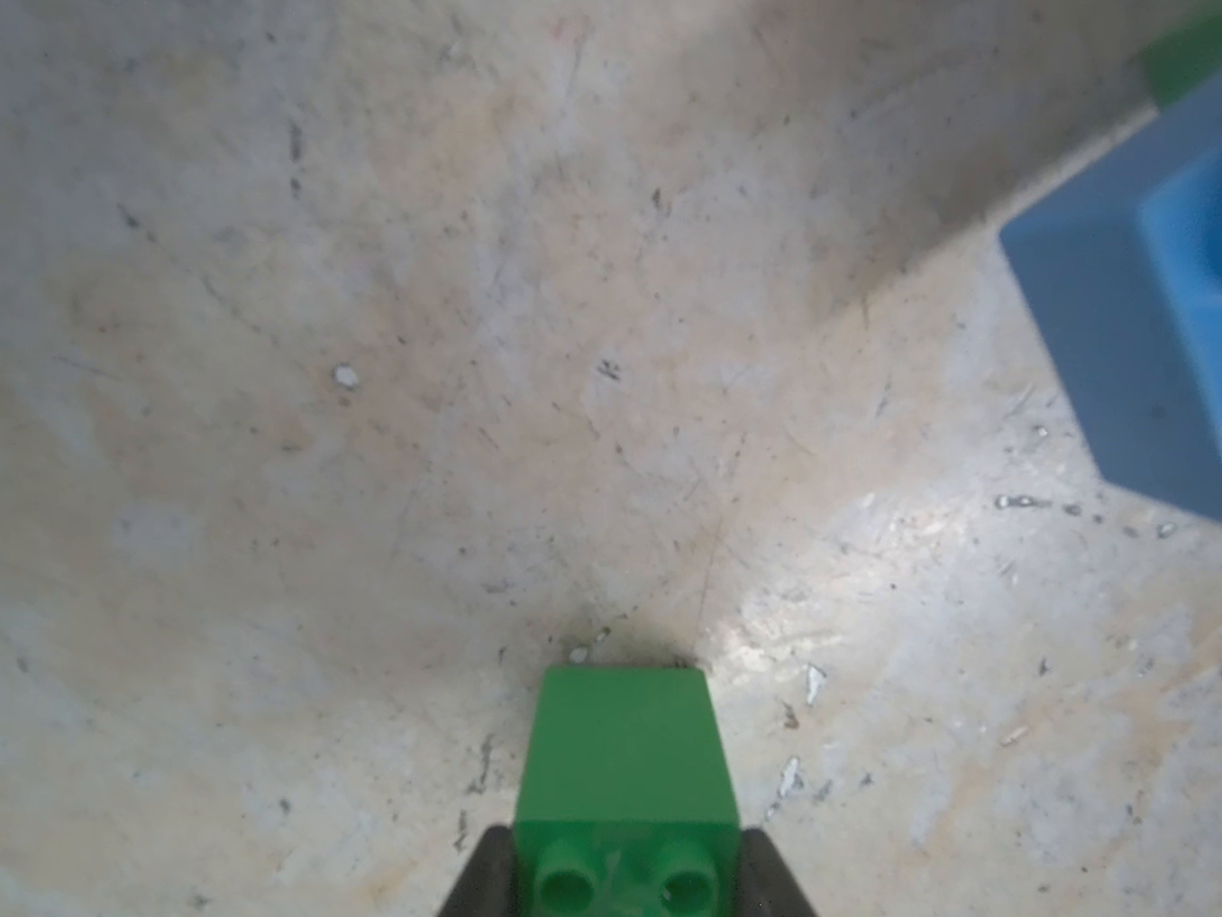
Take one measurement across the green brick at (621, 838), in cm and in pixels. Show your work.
Real size ≈ 3.0 cm
Edge pixels: (514, 836), (738, 841)
Apparent size = √((738 − 514)² + (841 − 836)²) = 224 px
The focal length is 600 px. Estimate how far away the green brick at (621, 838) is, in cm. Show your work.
Distance from the camera = focal length × real size ÷ apparent size = 600 × 3.0 ÷ 224 = 8.0 cm
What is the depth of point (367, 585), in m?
0.114
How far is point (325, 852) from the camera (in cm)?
13.2
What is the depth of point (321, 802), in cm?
12.8
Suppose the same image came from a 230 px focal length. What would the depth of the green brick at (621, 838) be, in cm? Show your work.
Distance from the camera = focal length × real size ÷ apparent size = 230 × 3.0 ÷ 224 = 3.1 cm
